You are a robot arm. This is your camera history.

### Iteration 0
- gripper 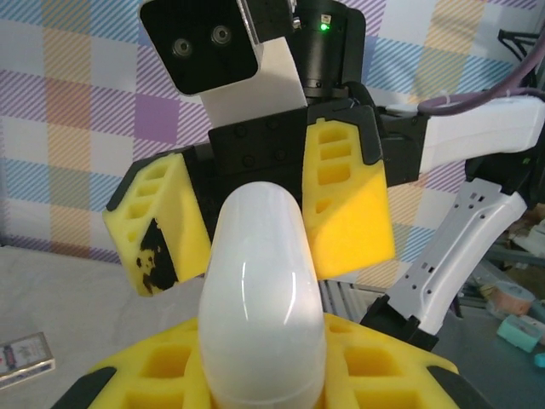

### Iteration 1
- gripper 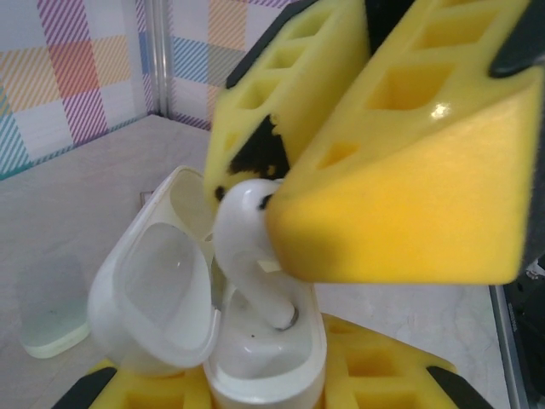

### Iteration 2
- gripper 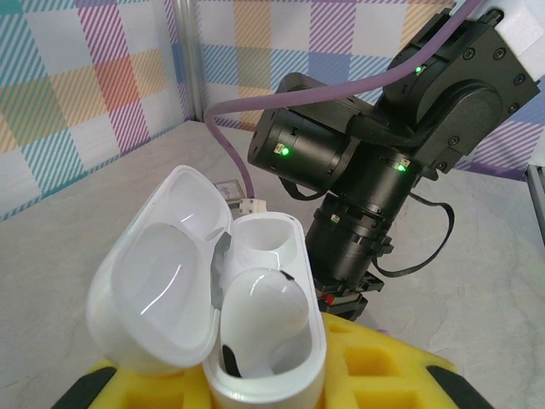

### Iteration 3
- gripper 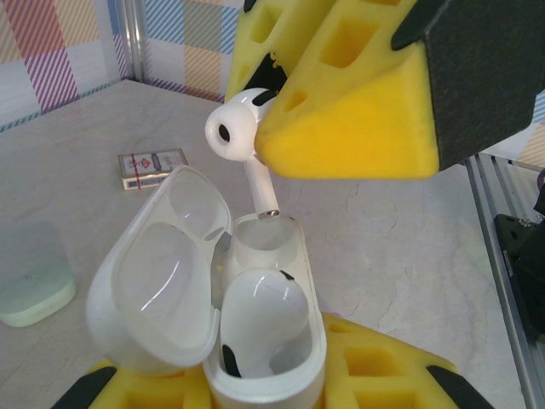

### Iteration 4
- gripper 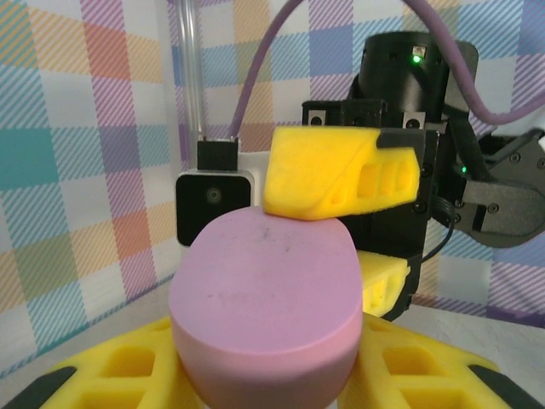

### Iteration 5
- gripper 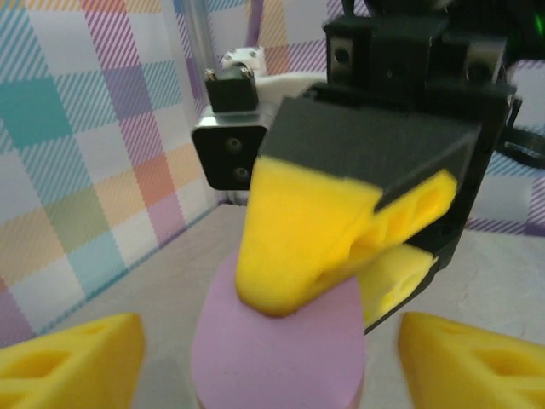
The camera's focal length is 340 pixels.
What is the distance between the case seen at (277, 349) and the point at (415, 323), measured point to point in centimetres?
3.5 centimeters

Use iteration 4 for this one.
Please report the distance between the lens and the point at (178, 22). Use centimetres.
75.3 centimeters

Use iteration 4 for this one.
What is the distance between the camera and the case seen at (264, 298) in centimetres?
6.1 centimeters

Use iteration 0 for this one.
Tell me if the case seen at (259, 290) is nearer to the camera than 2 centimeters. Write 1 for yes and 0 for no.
0

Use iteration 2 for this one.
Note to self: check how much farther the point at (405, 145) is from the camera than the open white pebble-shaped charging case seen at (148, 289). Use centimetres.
16.0 centimeters

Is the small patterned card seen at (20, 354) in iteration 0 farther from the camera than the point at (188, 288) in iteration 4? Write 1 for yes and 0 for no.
1

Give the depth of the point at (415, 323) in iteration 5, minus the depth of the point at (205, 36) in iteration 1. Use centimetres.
-63.3 centimeters

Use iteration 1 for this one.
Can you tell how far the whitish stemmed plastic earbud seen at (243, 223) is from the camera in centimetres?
5.0 centimeters

